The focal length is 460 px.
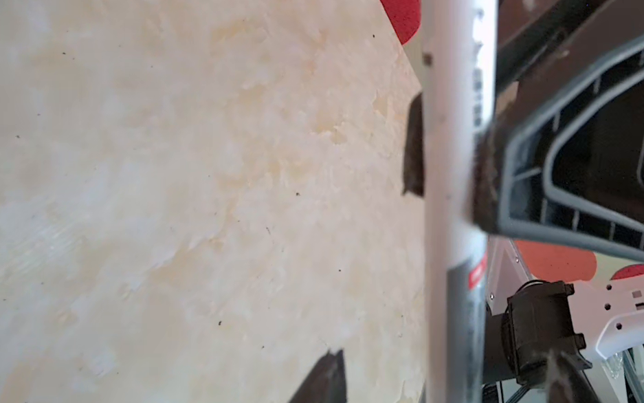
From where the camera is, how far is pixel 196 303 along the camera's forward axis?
0.329m

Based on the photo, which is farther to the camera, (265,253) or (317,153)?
(317,153)

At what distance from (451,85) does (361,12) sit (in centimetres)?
57.4

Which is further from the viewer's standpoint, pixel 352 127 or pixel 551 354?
pixel 352 127

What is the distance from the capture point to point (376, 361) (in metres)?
0.441

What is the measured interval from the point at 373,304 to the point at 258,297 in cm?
13.3

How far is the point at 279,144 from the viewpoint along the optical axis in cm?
41.4

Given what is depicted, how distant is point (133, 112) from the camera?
326 mm

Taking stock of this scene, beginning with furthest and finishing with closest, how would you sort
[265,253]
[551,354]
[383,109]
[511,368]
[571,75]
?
[383,109], [511,368], [265,253], [551,354], [571,75]

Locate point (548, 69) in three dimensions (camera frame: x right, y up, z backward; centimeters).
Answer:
(3.8, 2.1, -7.0)

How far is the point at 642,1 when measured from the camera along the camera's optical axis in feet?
0.275

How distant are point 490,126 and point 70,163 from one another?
10.93 inches

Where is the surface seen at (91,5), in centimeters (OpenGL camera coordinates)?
(-14.0, 11.8, -32.1)

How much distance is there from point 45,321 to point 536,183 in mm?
260

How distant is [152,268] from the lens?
12.33 inches

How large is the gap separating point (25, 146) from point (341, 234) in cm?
24.3

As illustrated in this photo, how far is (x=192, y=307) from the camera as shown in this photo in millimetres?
327

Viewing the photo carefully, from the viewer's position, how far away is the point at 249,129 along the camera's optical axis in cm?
39.4

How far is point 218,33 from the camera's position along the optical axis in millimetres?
393

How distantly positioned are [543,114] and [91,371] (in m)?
0.271

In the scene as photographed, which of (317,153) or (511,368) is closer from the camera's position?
(317,153)

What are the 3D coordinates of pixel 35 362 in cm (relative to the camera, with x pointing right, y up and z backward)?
(-12.2, -6.3, -26.6)

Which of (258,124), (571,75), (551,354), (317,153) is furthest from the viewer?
(317,153)
